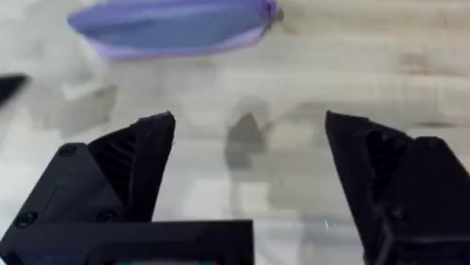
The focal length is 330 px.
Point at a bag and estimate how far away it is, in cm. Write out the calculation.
Position in the image: (204, 15)
Edge pixels: (87, 37), (274, 1)
Apparent size = √((274 − 87)² + (37 − 1)²) = 190 px
Actual size ≈ 21.0 cm
Distance from the camera = focal length × actual size / apparent size = 330 × 21.0 / 190 = 36.5 cm
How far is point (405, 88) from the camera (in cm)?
38.9
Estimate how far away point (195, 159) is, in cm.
40.1
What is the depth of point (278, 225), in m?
0.385
